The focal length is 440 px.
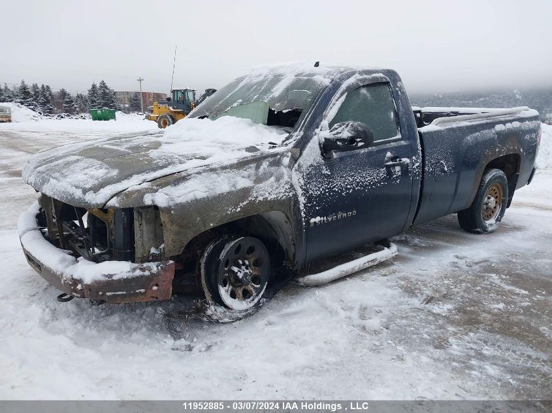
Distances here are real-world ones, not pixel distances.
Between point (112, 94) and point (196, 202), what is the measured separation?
71477 millimetres

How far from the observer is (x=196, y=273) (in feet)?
9.94

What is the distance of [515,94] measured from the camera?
1190 cm

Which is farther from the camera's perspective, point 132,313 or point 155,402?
point 132,313

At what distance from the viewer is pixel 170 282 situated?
272 centimetres

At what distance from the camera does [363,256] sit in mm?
4367

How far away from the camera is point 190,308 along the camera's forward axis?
326cm

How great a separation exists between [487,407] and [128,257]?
2.19 metres

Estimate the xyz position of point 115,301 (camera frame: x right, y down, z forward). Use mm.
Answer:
(-958, 567, 2627)

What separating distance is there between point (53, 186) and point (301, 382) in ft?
6.50

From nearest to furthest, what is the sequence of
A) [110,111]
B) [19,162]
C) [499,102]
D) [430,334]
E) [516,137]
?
[430,334] → [516,137] → [499,102] → [19,162] → [110,111]

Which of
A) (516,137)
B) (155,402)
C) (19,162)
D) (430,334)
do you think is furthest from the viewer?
(19,162)

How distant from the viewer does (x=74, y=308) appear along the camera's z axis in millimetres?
3201

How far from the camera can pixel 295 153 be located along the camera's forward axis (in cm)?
320

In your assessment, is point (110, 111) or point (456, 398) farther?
point (110, 111)

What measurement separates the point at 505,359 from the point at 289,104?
2.38 meters

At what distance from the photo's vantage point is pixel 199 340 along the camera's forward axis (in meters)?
2.89

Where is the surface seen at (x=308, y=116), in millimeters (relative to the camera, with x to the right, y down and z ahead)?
(252, -697, 3393)

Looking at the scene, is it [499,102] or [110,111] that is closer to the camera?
[499,102]

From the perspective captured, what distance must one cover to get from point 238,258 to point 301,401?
43.7 inches

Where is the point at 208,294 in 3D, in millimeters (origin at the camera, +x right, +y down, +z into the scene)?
(-459, 596, 2967)

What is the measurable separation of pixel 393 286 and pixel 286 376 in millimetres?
1596

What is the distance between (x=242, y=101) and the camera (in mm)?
4012
